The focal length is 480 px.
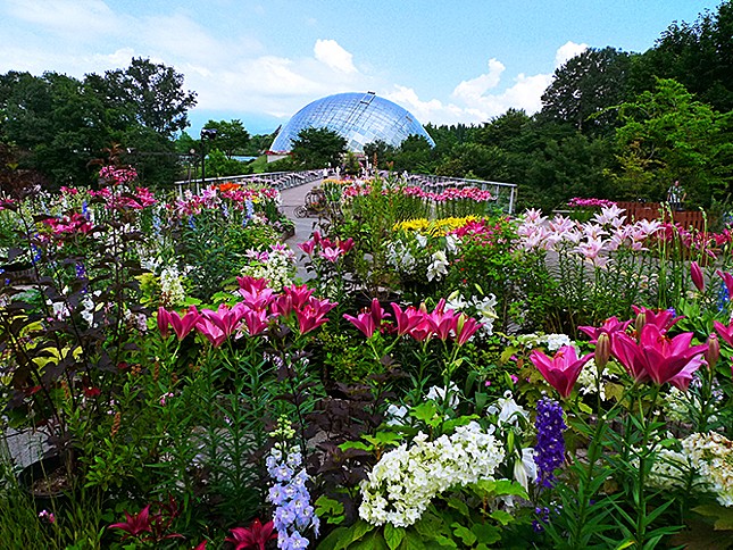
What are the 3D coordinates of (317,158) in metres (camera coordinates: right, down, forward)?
(-3.66, -8.71, 36.22)

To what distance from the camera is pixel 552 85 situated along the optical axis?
38094 mm

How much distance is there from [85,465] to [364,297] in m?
2.07

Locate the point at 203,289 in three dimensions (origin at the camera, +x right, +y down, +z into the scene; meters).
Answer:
(-1.25, 0.11, 3.71)

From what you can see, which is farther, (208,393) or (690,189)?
(690,189)

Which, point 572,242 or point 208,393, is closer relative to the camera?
point 208,393

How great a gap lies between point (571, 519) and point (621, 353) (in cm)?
44

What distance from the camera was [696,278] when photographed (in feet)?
5.83

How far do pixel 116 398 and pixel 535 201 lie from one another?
18714mm

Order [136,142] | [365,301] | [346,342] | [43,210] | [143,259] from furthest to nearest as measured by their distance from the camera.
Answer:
[136,142]
[43,210]
[143,259]
[365,301]
[346,342]

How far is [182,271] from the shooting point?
3.80m

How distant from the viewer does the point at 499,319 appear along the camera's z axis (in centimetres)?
336

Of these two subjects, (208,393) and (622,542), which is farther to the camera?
(208,393)

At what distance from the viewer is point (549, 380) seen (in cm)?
108

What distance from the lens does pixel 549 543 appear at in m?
1.27

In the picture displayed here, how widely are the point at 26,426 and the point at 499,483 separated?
203 cm

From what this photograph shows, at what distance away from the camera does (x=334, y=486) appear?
1380 mm

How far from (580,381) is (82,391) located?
1891 millimetres

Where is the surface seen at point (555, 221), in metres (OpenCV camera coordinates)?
(1.24, -0.35, 3.18)

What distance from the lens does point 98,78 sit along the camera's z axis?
38.2 metres

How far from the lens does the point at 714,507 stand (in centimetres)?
117

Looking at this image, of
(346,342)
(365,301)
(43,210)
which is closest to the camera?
(346,342)

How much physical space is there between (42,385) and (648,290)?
3.61 m
